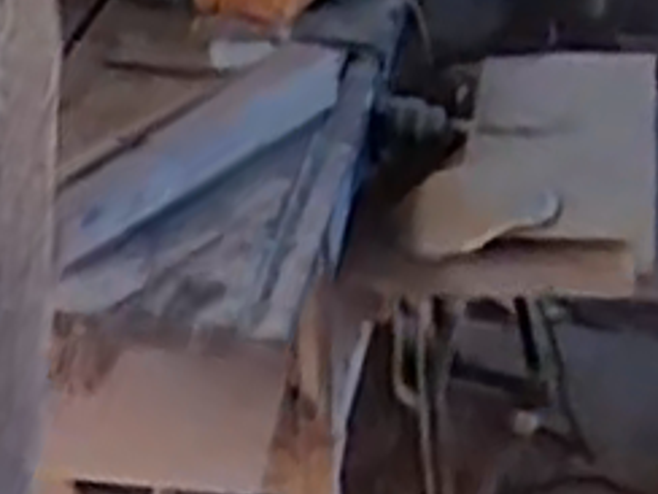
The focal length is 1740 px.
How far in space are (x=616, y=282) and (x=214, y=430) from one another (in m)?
0.398

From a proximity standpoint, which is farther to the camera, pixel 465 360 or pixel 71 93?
pixel 465 360

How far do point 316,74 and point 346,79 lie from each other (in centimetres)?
2.8

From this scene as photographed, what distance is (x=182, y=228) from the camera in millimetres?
1465

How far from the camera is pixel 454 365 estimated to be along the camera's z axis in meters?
2.204

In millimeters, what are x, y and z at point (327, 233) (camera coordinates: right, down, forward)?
(-1, -12, 1504)

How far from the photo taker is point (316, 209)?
4.916ft

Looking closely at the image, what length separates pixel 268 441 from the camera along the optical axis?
1.673 metres

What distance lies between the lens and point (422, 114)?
5.512 ft

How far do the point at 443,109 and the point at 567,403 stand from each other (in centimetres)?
69.2

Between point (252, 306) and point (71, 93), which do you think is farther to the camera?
point (71, 93)

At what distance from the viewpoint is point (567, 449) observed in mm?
2207

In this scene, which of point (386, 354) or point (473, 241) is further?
point (386, 354)

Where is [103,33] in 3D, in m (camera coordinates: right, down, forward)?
(-0.214, -0.202, 1.684)

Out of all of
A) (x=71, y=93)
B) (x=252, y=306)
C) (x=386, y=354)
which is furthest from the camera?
(x=386, y=354)

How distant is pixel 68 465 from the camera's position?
159.8 centimetres

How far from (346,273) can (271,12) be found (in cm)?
30.8

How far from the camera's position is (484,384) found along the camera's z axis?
7.347 feet

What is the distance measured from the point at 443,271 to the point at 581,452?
712 mm

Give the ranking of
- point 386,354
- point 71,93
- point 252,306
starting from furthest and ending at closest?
point 386,354 → point 71,93 → point 252,306

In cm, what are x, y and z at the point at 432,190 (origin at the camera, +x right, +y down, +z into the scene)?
(9.5, -5.2, 160.4)

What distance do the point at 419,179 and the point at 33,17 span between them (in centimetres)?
68.4

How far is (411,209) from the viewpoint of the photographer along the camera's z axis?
1592 millimetres
